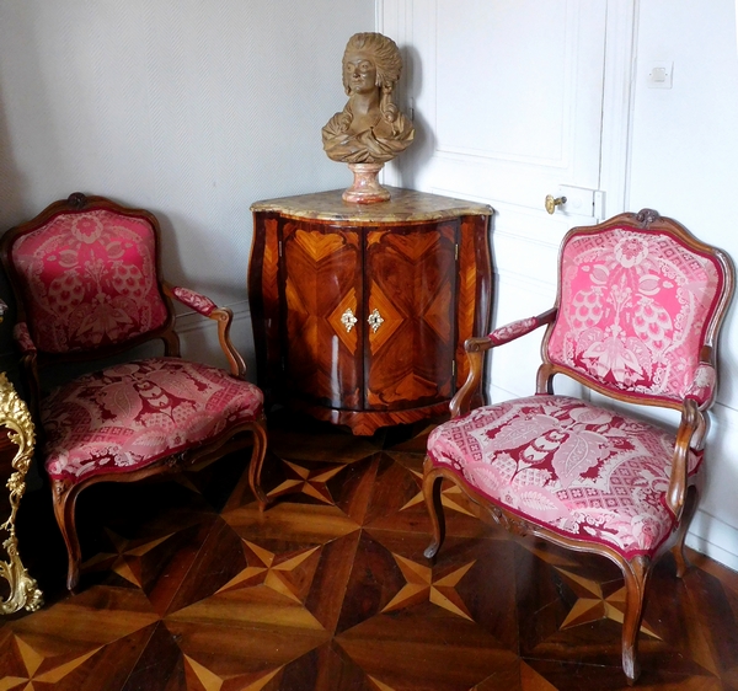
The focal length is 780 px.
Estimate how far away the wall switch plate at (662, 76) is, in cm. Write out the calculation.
Endpoints: (660, 62), (660, 88)
Actual span ≈ 6.5 cm
Apparent span = 88 − 62 = 26 px
Depth = focal length × actual span / apparent span = 780 × 6.5 / 26 = 195.0 cm
